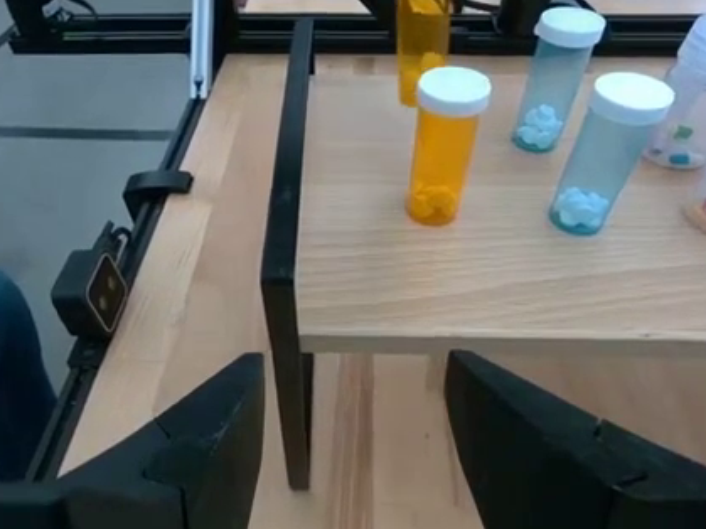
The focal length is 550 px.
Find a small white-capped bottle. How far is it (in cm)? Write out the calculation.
Pixel: (572, 26)
Endpoints: (529, 68), (579, 89)
Size in the image = √((579 − 529)² + (89 − 68)²) = 54 px
Real size ≈ 2.4 cm
Depth = focal length × real size ÷ size in the image = 550 × 2.4 ÷ 54 = 24.4 cm
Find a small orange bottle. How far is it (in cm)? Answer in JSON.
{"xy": [455, 88], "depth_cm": 19.8}
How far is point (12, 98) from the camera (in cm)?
223.2
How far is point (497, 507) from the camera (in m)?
0.084
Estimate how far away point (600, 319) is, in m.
0.199
